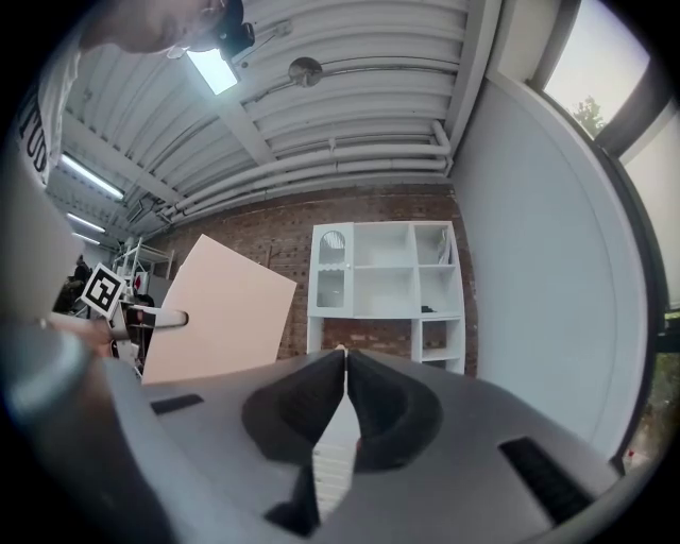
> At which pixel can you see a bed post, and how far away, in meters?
This image doesn't seem to have a bed post in it.
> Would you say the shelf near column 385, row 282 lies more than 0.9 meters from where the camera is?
Yep.
